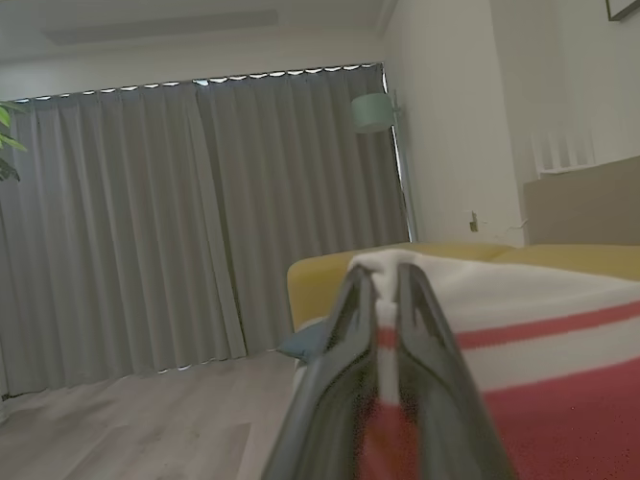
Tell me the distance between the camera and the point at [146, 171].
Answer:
It's roughly 11.8 ft from the lens.
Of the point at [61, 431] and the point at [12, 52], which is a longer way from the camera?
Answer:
The point at [12, 52] lies farther out.
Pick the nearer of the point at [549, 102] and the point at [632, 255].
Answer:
Pretty sure it's the point at [632, 255].
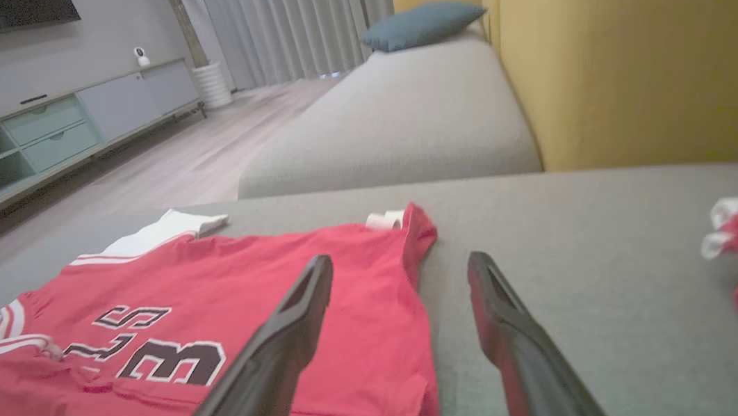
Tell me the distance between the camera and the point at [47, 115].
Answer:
It's roughly 6.4 ft from the lens.
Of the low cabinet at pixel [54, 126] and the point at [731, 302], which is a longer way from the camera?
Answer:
The low cabinet at pixel [54, 126] lies farther out.
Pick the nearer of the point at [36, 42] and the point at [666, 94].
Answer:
Pretty sure it's the point at [666, 94].
